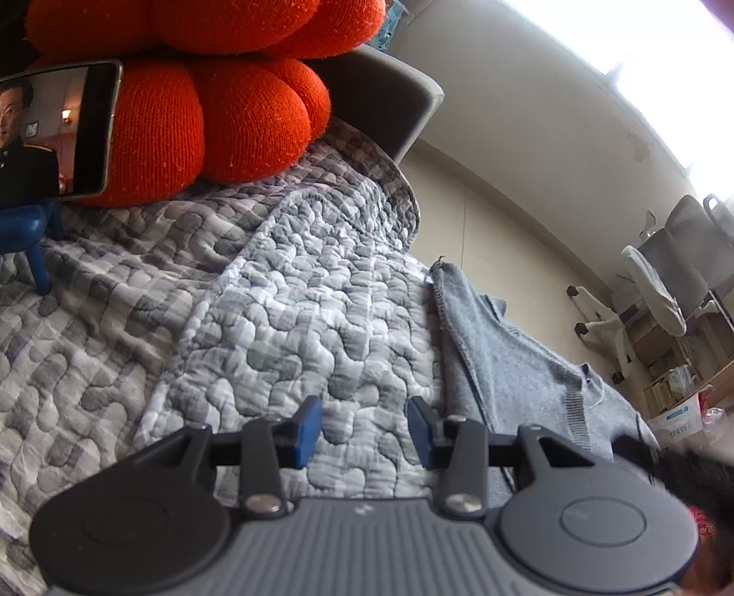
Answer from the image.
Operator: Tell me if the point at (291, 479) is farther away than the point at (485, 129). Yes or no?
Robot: no
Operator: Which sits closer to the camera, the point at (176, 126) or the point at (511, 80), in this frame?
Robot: point at (176, 126)
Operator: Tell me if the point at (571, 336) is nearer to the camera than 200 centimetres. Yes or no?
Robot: yes
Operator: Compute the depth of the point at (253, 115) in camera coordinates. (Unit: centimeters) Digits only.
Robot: 21
